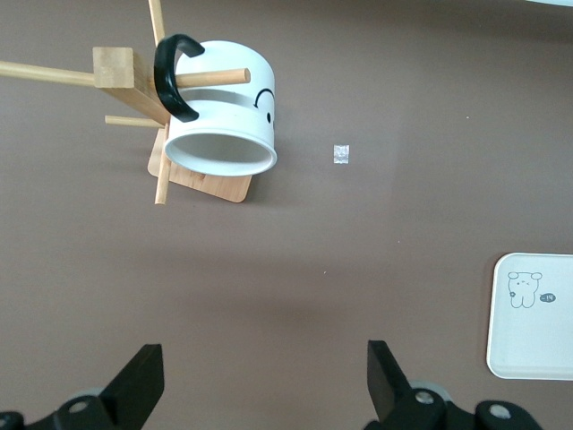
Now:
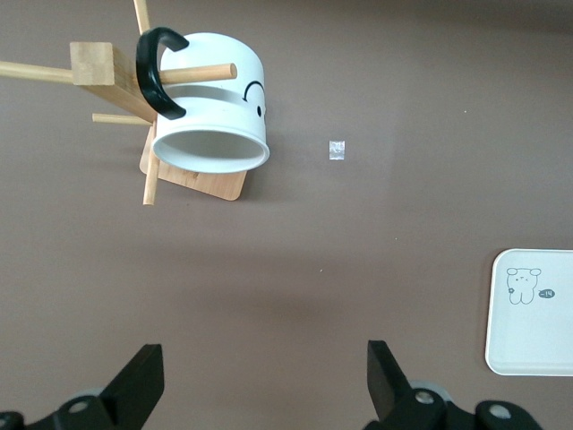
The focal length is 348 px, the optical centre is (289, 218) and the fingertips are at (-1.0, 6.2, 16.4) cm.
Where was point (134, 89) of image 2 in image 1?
[151, 92]
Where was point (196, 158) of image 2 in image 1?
[205, 160]
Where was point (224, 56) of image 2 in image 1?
[238, 63]
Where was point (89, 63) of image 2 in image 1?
[111, 67]
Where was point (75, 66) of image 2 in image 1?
[97, 70]
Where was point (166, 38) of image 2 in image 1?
[184, 45]
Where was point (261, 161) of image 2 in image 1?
[269, 166]
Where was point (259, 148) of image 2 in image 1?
[267, 153]
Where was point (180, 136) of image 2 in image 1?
[191, 139]
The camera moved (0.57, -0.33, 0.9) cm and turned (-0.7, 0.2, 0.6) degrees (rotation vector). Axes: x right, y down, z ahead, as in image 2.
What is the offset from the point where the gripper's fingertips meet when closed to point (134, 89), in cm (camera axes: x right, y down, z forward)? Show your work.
Match in image 1: (151, 92)
Lens distortion: small
Corrected for the turn = (151, 92) rotated by (0.7, -0.2, -0.6) degrees = (148, 88)
Parallax in x = 148 - 134 = 14 px
Pixels from centre = 148 - 289 = -141 px
Depth = (focal length * move right - pixels from centre * move ahead) / parallax = (348 * 0.57 - (-141) * 0.9) / 14 = (198.36 - (-126.9)) / 14 = 325.26 / 14 = 23.2 cm
Right of the camera = (x - centre x) * depth / focal length = (134 - 289) * 23.2 / 348 = -10.3 cm
Down from the camera = (y - centre y) * depth / focal length = (89 - 218) * 23.2 / 348 = -8.6 cm
Offset = (right, down, depth) - fingertips = (-10.3, -8.6, 23.2) - (-1.0, 6.2, 16.4) = (-9.3, -14.8, 6.8) cm
Is that point where the fingertips would close? no
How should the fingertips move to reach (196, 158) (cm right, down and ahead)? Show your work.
Match in image 1: (205, 160)
Lens distortion: small
Corrected for the turn = (205, 160) rotated by (0.7, -0.2, -0.6) degrees = (203, 156)
Parallax in x = 203 - 196 = 7 px, too small to triangulate
Depth by eye: about 33.0 cm
Right of the camera = (x - centre x) * depth / focal length = (196 - 289) * 33.0 / 348 = -8.8 cm
Down from the camera = (y - centre y) * depth / focal length = (158 - 218) * 33.0 / 348 = -5.7 cm
Offset = (right, down, depth) - fingertips = (-8.8, -5.7, 33.0) - (-1.0, 6.2, 16.4) = (-7.8, -11.9, 16.6) cm
Is that point where the fingertips would close? no
